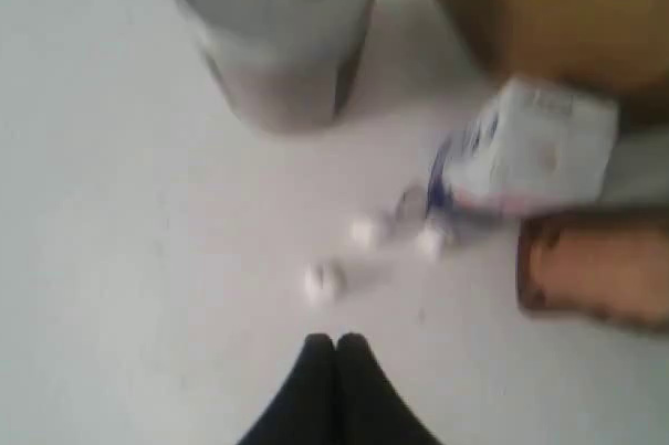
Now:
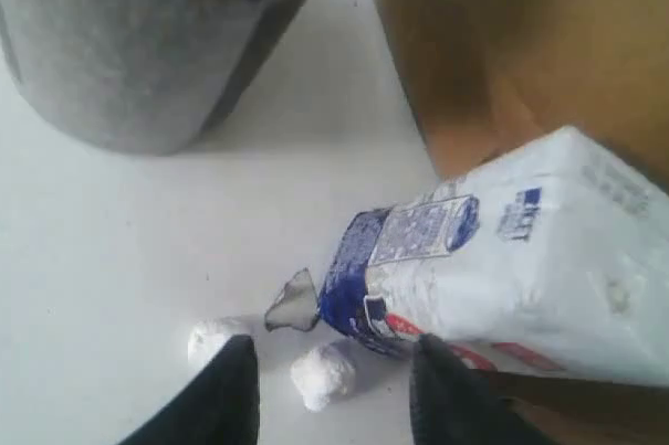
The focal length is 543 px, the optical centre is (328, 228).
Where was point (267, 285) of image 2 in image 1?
[392, 194]
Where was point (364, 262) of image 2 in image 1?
[440, 167]
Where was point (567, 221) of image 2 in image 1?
[510, 122]
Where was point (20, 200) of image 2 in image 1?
[251, 174]
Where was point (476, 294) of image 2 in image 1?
[476, 171]
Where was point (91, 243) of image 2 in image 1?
[290, 189]
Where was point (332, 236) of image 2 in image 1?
[430, 155]
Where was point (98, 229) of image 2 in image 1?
[292, 180]
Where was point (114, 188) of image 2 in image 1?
[294, 156]
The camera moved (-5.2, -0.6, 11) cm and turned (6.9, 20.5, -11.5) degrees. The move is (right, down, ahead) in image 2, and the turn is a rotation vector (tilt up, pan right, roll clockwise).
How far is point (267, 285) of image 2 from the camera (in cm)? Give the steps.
Same point in image 1: (392, 194)
Lens distortion: small
With the camera's turn undone = (392, 194) rotated by (-6.9, -20.5, 11.5) degrees = (195, 253)
Parallax in x = 195 - 267 = -72 px
Pixels from centre = 195 - 328 = -133 px
Depth = (focal length · move right - pixels from centre · move ahead) / parallax = (543 · (-5.2) - (-133) · 11) / (-72) = (-2823.6 - (-1463)) / (-72) = -1360.6 / (-72) = 18.9 cm
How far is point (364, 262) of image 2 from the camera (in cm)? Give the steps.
Same point in image 1: (440, 167)
Lens distortion: small
With the camera's turn undone = (440, 167) rotated by (-6.9, -20.5, 11.5) degrees = (248, 237)
Parallax in x = 248 - 364 = -116 px
Pixels from centre = 248 - 328 = -80 px
Depth = (focal length · move right - pixels from centre · move ahead) / parallax = (543 · (-5.2) - (-80) · 11) / (-116) = (-2823.6 - (-880)) / (-116) = -1943.6 / (-116) = 16.8 cm
